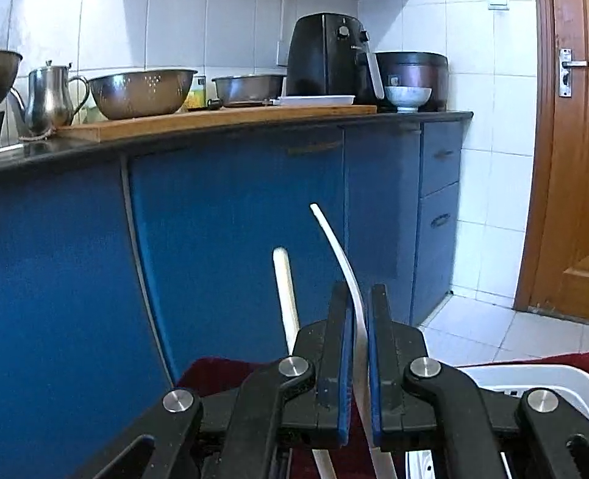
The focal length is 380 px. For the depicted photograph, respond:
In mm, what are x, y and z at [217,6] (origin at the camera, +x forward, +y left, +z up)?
(977, 267, 695)

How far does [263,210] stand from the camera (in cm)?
64.2

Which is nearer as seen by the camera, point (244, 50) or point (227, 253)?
point (227, 253)

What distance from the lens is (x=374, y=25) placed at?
141.4 cm

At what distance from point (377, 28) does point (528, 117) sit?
2.477ft

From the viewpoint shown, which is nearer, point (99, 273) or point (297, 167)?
point (99, 273)

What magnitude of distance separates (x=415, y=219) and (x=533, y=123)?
599 mm

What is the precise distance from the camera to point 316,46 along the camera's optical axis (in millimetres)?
968

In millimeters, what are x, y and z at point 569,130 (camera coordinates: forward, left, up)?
(1013, -951, 368)

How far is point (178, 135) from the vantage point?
0.470m

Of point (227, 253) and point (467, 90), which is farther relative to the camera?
point (467, 90)

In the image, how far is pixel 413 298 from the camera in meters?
1.219

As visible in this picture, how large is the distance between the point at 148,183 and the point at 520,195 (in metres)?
1.293

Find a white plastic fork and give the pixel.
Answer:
(345, 274)

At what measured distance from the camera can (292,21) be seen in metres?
1.201

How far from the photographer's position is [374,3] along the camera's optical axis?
137.4cm

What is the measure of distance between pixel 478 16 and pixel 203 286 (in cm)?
133.5

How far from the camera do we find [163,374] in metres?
0.548
